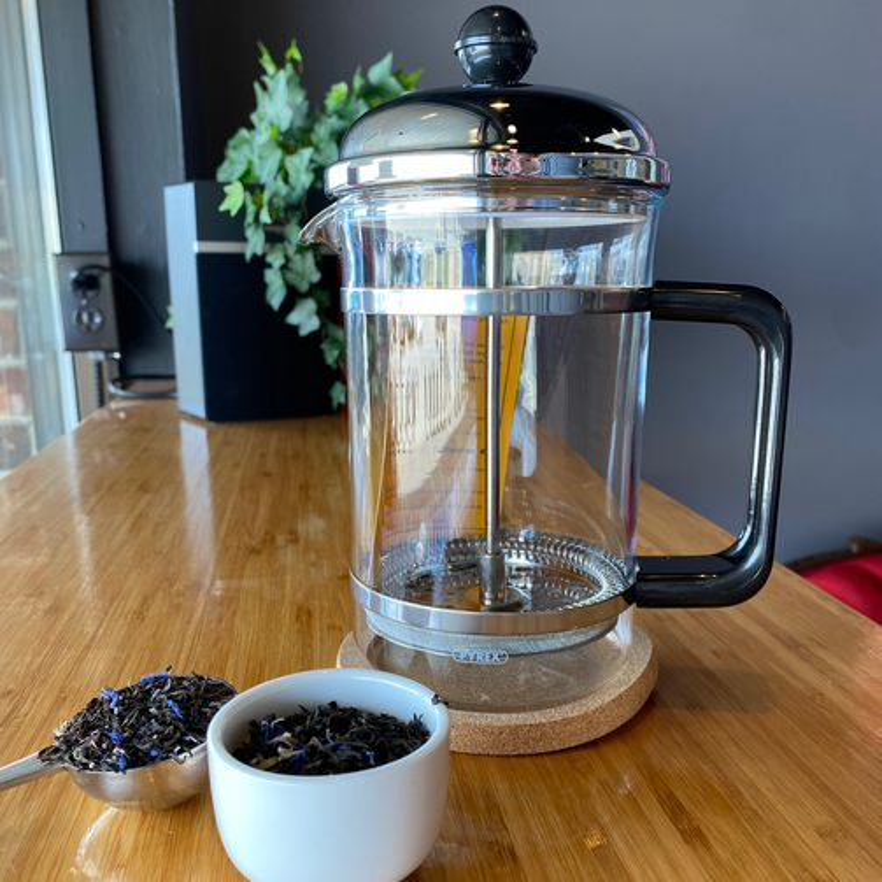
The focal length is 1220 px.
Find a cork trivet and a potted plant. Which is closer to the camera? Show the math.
Cork trivet: at (547, 719), depth ≈ 47.9 cm
Potted plant: at (291, 177), depth ≈ 90.2 cm
Comparison: 47.9 < 90.2
Closer: cork trivet
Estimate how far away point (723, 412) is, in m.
1.18
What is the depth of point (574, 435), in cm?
53.8
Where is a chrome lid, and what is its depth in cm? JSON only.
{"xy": [497, 125], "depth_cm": 46.0}
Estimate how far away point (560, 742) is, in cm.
48.1
